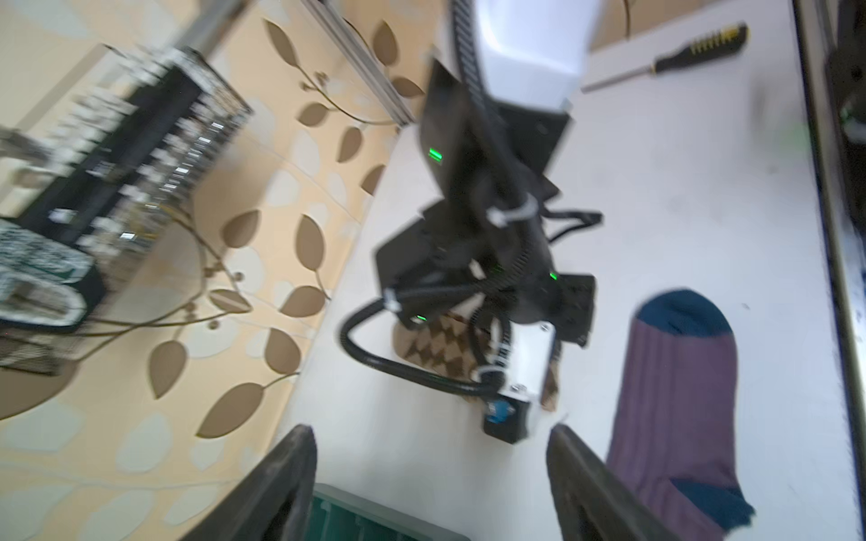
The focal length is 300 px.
Left or right of the claw is the argyle sock at pixel <672, 444>?

right

how far do the fingers have to go forward to get to the argyle sock at pixel <672, 444>
Use mm. Roughly is fine.

104

